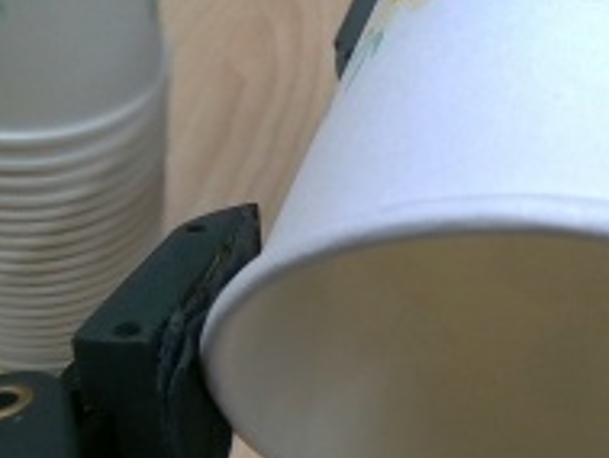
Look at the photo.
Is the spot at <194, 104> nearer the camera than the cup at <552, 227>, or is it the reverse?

cup at <552, 227>

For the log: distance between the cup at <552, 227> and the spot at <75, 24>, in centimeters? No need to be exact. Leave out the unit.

14

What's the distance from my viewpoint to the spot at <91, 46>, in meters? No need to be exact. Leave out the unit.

0.16

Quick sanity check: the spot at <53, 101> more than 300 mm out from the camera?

Nope.

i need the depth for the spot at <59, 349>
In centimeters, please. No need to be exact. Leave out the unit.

24

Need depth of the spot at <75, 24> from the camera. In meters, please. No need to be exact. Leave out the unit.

0.16

